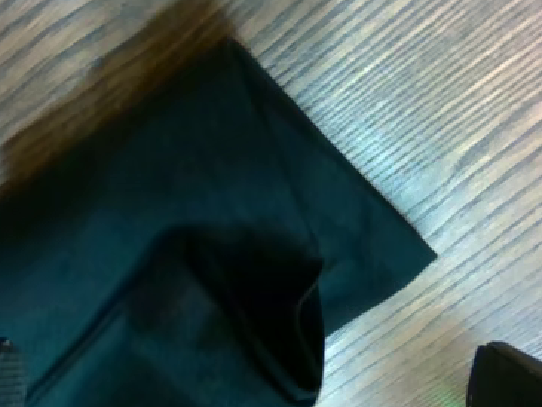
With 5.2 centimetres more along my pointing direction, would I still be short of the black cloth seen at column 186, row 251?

Yes

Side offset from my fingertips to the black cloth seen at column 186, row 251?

Left 2.1 centimetres

